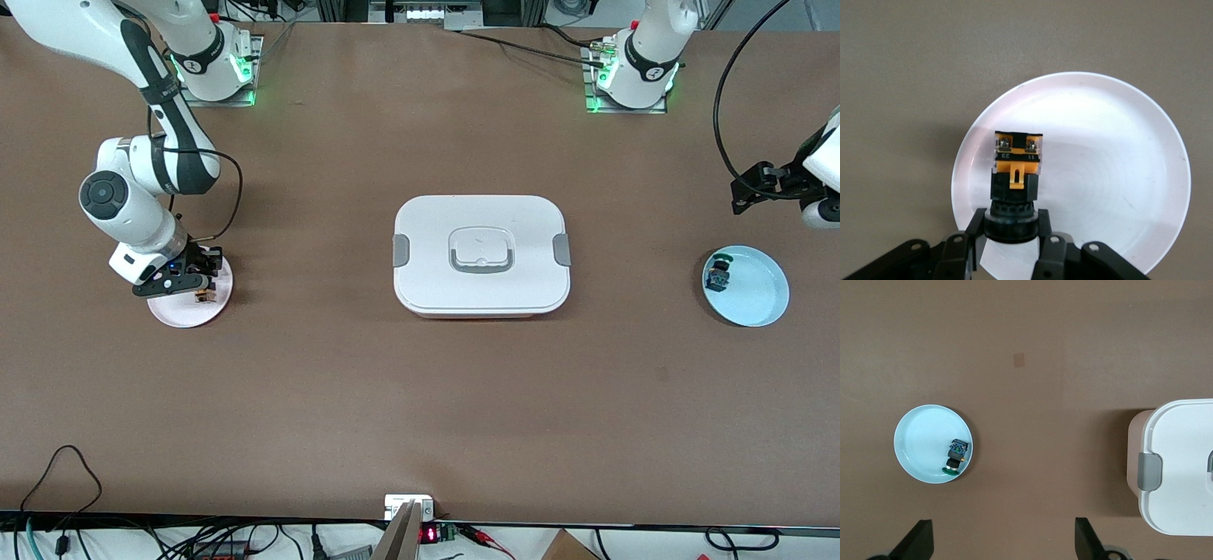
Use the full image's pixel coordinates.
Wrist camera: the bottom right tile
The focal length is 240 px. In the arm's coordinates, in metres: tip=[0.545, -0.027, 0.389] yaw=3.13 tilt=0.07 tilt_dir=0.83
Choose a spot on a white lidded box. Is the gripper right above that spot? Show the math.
White lidded box: pixel (1186, 465)
Where the gripper would land: (1024, 434)
Gap right in the image ≈ 0.276 m
Gap up in the image ≈ -0.036 m
Image right, in the arm's axes = (cos(yaw), sin(yaw)) = (cos(3.13), sin(3.13)) = (-1.000, 0.012)
Image up, in the arm's axes = (-sin(yaw), cos(yaw)) = (-0.012, -1.000)
Move = gap right * image right + gap up * image up = 0.276 * (-1.000, 0.012) + (-0.036) * (-0.012, -1.000) = (-0.276, 0.039) m
Goal = tip + move = (0.545, -0.027) + (-0.276, 0.039) = (0.269, 0.012) m
Distance to move = sqrt((-0.276)^2 + 0.039^2) = 0.279 m
Lined up (within 0.02 m)? 0.279 >= 0.02, so no
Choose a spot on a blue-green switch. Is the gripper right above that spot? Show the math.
Blue-green switch: pixel (955, 457)
Where the gripper would land: (1024, 434)
Gap right in the image ≈ -0.155 m
Gap up in the image ≈ -0.046 m
Image right, in the arm's axes = (cos(yaw), sin(yaw)) = (cos(3.13), sin(3.13)) = (-1.000, 0.012)
Image up, in the arm's axes = (-sin(yaw), cos(yaw)) = (-0.012, -1.000)
Move = gap right * image right + gap up * image up = -0.155 * (-1.000, 0.012) + (-0.046) * (-0.012, -1.000) = (0.156, 0.044) m
Goal = tip + move = (0.545, -0.027) + (0.156, 0.044) = (0.701, 0.017) m
Distance to move = sqrt(0.156^2 + 0.044^2) = 0.162 m
Lined up (within 0.02 m)? 0.162 >= 0.02, so no
